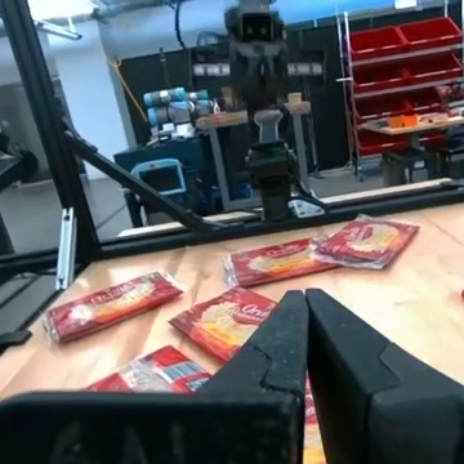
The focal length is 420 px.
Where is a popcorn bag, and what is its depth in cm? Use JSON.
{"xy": [83, 316], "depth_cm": 52.3}
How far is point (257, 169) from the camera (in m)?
0.702
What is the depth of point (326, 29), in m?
4.413
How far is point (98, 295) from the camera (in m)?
0.580
